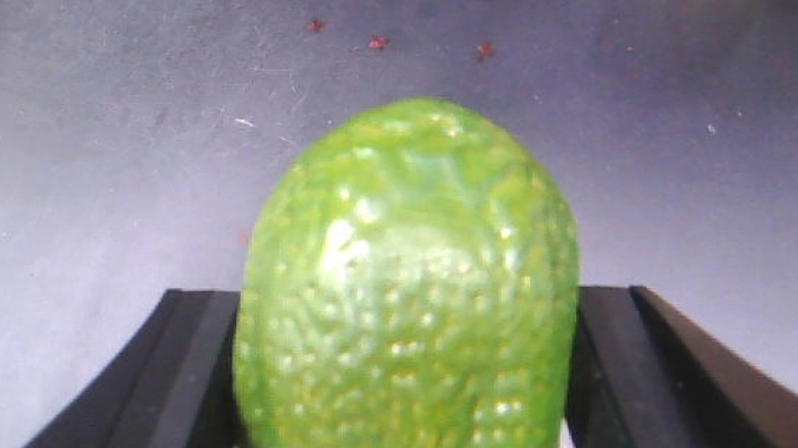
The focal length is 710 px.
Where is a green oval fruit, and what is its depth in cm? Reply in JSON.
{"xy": [409, 298], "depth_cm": 8.9}
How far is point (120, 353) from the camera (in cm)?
10.0
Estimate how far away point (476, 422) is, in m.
0.093
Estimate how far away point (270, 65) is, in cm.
49.3
